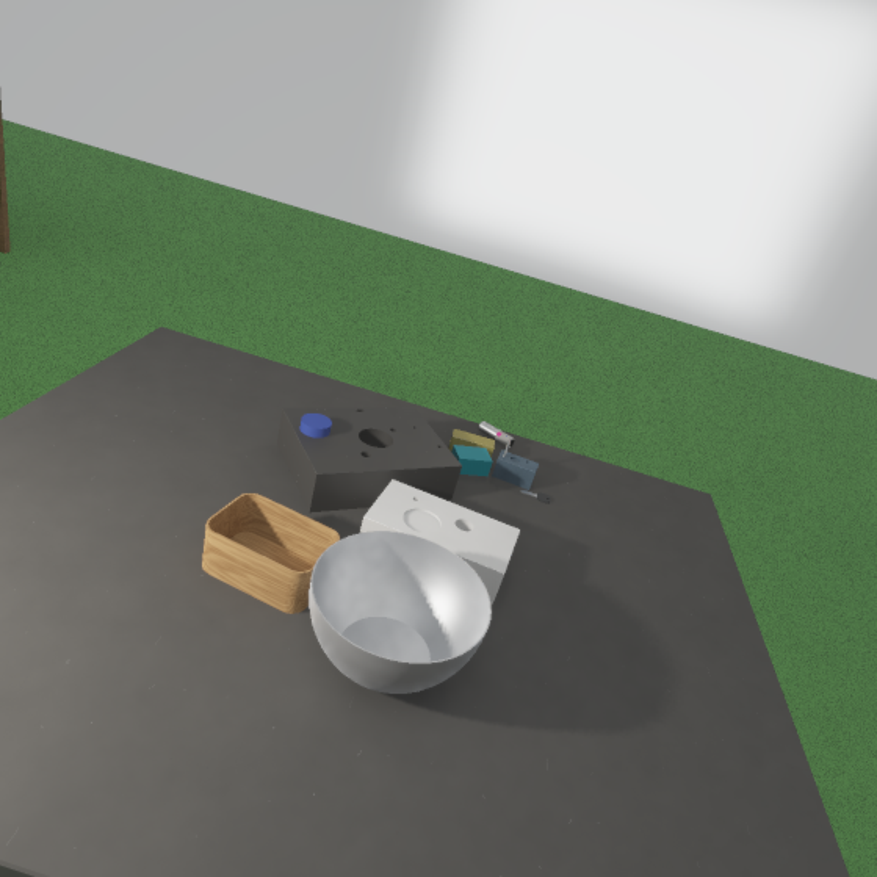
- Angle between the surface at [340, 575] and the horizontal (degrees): 68°
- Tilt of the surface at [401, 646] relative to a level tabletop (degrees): 0°
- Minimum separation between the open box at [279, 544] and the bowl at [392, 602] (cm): 1.3 cm
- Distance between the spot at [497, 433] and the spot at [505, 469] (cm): 12.3 cm
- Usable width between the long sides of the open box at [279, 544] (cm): 8.2 cm
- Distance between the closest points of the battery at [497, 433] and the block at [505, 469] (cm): 7.3 cm
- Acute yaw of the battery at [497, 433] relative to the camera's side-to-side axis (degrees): 38°
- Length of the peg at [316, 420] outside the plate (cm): 1.5 cm
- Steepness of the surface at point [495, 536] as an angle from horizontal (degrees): 0°
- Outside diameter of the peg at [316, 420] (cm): 4.1 cm
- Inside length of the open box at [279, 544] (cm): 12.5 cm
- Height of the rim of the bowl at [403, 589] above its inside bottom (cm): 8.7 cm
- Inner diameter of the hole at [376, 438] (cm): 5.0 cm
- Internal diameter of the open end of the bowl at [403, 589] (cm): 17.5 cm
